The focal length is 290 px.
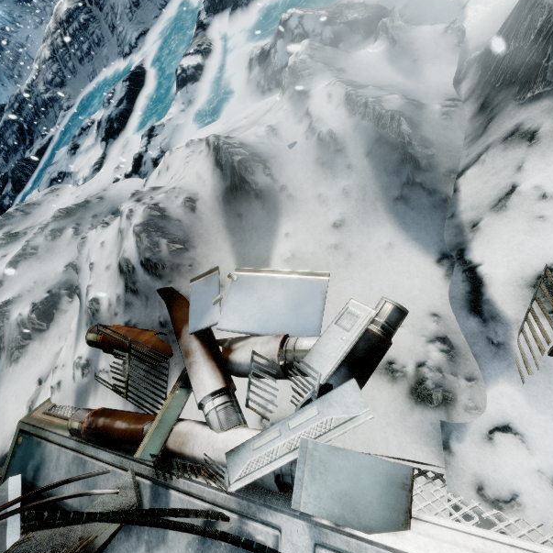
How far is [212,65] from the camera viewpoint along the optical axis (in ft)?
20.4

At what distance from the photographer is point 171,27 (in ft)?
27.8

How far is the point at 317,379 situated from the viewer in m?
1.63

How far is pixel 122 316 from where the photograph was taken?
3.14 metres

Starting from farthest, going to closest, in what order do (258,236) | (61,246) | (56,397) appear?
(61,246) → (56,397) → (258,236)

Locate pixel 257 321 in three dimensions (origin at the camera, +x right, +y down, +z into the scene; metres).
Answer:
(-0.14, 0.32, 2.14)

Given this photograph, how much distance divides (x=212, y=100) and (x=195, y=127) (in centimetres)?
73

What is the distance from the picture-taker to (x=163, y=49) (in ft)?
27.3

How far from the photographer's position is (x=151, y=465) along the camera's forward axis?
2152 mm

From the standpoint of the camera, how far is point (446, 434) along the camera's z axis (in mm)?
1554

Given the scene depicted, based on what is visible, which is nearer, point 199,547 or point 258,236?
point 199,547

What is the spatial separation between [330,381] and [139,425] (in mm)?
1624

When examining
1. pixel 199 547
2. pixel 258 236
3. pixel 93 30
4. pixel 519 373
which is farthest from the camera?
pixel 93 30

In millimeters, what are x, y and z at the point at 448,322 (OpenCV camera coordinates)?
(1017, 268, 1764)

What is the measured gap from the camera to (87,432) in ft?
8.43

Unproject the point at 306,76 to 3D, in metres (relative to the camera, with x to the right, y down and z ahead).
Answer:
(0.30, -2.01, 2.91)

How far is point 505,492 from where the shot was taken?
1340mm

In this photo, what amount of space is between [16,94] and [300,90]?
49.7 feet

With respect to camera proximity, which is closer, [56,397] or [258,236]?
[258,236]

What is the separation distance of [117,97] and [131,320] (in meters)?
7.59

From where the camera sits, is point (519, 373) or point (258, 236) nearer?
point (519, 373)

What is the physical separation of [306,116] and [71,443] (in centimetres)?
379

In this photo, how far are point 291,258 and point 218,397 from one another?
48.2 inches
